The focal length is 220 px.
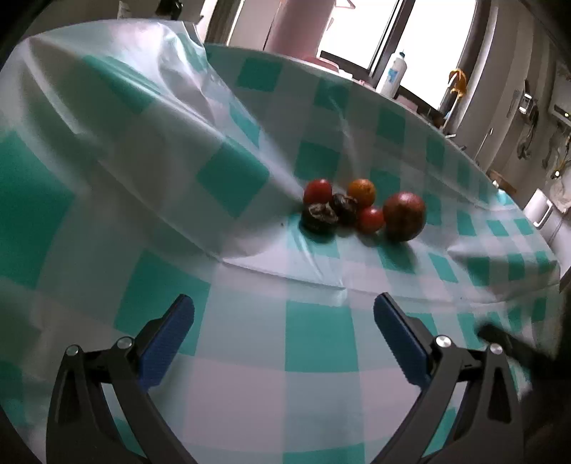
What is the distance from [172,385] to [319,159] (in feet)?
0.954

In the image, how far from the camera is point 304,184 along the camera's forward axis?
27.4 centimetres

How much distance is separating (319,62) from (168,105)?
334mm

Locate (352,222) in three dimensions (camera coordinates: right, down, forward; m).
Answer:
(0.081, -0.014, 0.256)

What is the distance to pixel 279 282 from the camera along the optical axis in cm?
17.3

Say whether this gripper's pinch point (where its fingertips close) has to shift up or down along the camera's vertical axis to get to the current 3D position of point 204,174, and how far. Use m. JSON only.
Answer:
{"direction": "up", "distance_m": 0.076}

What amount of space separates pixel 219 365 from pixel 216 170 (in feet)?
0.427

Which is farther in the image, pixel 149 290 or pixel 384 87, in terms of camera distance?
pixel 384 87

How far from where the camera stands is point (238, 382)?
108 mm

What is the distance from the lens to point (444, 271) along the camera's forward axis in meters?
0.267

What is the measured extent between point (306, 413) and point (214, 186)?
6.52 inches

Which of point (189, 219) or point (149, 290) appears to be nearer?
point (149, 290)

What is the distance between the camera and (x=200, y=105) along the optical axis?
151 mm

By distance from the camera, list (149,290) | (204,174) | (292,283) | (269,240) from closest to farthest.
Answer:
(149,290) → (204,174) → (292,283) → (269,240)

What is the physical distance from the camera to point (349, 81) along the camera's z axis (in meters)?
0.275

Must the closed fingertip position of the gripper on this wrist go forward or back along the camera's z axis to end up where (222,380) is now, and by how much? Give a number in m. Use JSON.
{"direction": "back", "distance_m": 0.025}

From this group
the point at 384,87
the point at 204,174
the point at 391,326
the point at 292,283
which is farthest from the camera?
the point at 384,87

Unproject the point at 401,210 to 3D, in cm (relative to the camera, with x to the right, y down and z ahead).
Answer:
(14.5, -3.0, 24.4)

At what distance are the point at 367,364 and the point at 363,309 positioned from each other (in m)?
0.051

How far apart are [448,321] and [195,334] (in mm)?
265

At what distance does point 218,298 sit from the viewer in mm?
146

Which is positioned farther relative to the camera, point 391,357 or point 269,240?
point 269,240

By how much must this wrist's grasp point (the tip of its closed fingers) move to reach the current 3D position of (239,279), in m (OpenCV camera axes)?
(-0.034, 0.000, 0.033)

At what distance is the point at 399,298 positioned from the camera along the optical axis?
0.199 m

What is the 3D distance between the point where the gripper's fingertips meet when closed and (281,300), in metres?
0.034

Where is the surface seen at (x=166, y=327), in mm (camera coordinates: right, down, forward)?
(-50, 39, 78)

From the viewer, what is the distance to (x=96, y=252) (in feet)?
0.289
